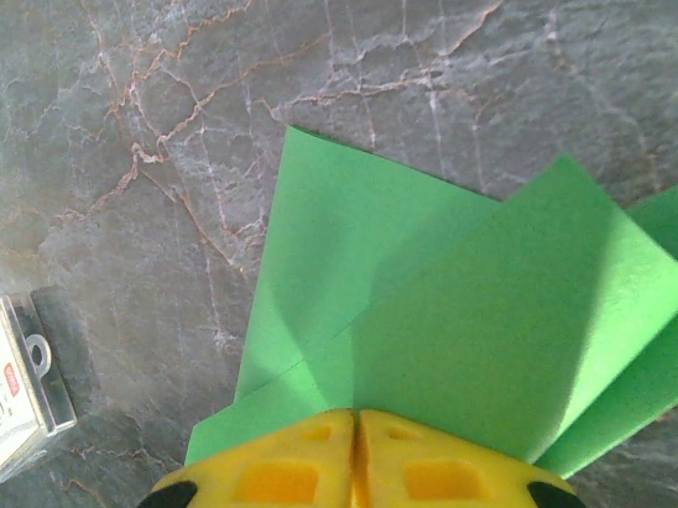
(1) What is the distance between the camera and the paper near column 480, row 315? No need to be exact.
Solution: Roughly 7 cm from the viewpoint.
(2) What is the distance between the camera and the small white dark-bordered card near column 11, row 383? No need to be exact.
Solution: Roughly 19 cm from the viewpoint.
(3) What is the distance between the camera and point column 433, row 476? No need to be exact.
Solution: Roughly 7 cm from the viewpoint.
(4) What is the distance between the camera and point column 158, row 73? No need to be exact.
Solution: Roughly 12 cm from the viewpoint.
